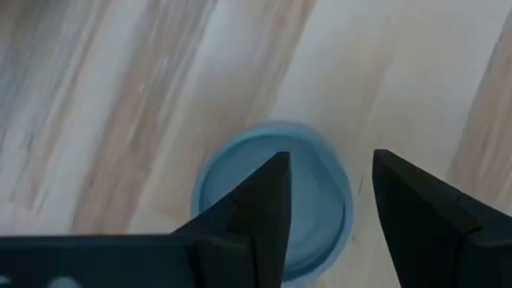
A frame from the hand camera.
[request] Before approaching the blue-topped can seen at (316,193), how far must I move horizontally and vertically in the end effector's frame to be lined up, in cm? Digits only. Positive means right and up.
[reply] (-0.2, -4.7)
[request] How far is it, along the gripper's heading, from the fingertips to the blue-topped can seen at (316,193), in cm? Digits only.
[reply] 5.5
